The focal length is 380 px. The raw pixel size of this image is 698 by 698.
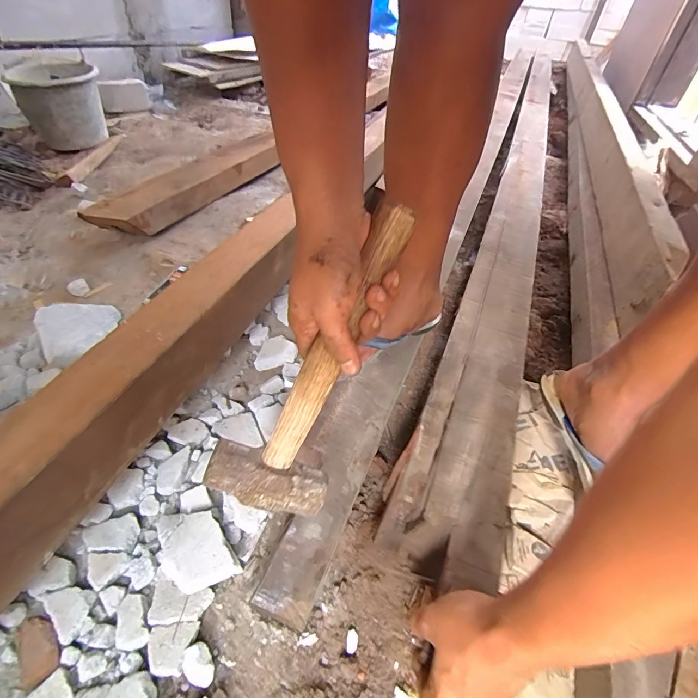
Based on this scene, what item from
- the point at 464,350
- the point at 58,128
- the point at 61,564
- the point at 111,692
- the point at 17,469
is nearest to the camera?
the point at 17,469

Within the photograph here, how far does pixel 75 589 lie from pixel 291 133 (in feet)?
1.640

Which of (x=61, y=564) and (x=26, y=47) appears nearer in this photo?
(x=61, y=564)

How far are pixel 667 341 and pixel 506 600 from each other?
292 mm

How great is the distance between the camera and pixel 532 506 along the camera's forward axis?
19.99 inches

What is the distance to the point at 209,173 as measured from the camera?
1042mm

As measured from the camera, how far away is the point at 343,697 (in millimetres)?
389

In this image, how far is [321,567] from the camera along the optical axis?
411 millimetres

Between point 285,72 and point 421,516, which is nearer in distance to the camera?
point 285,72

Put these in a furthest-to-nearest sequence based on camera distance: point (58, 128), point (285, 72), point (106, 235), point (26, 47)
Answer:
point (26, 47) > point (58, 128) > point (106, 235) > point (285, 72)

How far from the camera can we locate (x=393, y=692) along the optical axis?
0.392 meters

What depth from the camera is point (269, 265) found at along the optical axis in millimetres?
604

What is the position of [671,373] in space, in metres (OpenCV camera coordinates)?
(0.314, 0.024, 0.373)

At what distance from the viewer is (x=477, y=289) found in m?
0.700

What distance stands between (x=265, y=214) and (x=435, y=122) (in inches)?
12.83

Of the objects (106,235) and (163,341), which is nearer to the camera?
(163,341)

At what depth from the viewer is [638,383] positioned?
0.409 m

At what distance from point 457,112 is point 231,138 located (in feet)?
5.183

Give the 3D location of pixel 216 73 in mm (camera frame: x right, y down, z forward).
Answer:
(-668, -1394, 1936)

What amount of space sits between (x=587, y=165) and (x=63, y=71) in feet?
5.789

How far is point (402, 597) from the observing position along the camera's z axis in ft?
1.491

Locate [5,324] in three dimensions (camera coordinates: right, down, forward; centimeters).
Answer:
(-65.0, -4.6, 72.5)

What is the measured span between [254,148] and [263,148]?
30mm
